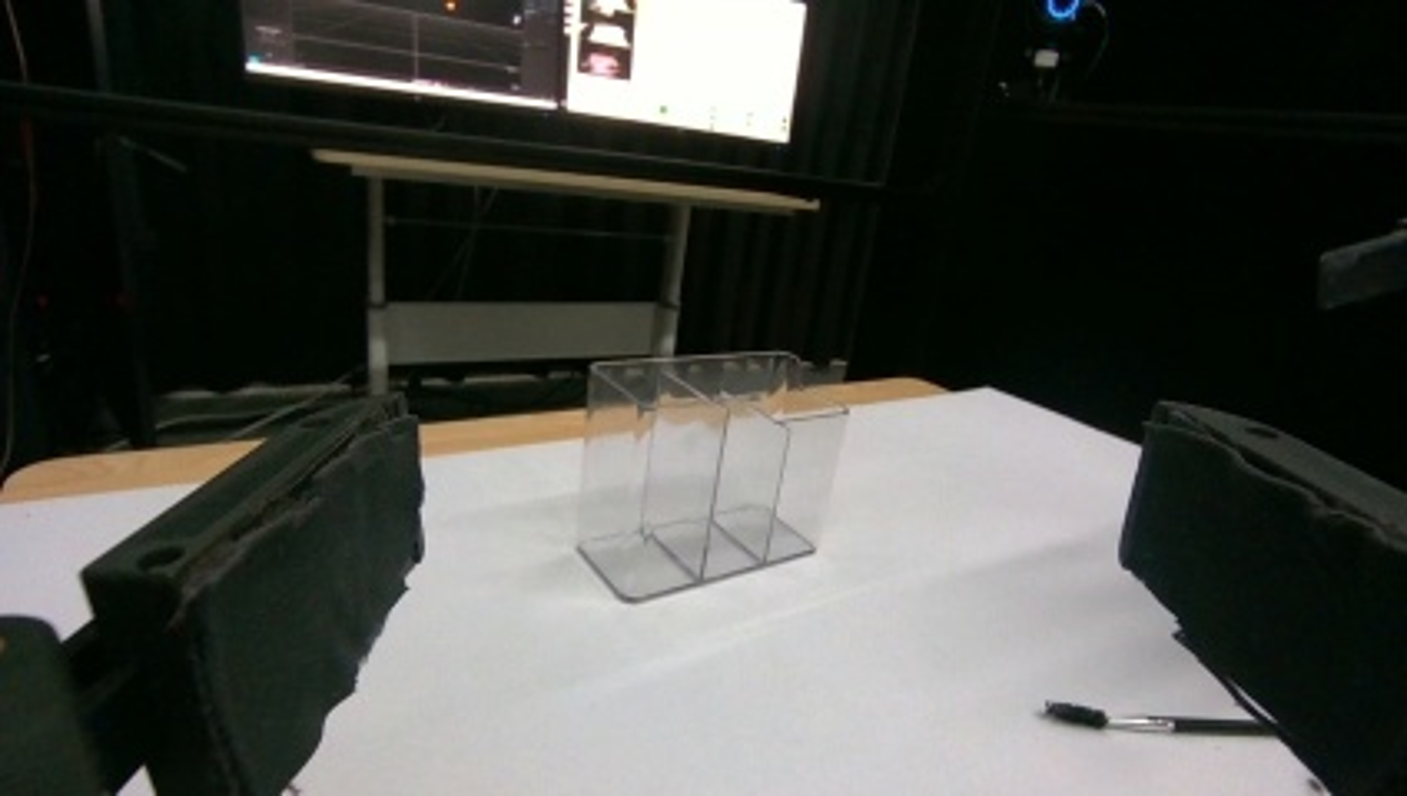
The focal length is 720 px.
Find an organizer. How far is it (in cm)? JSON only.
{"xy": [715, 465], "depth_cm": 34.0}
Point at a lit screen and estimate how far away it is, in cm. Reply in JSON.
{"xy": [535, 54], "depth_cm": 156.7}
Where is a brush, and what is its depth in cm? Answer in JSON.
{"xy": [1156, 724], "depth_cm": 30.9}
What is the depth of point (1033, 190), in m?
1.437
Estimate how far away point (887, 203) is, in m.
1.547
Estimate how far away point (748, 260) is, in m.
2.583
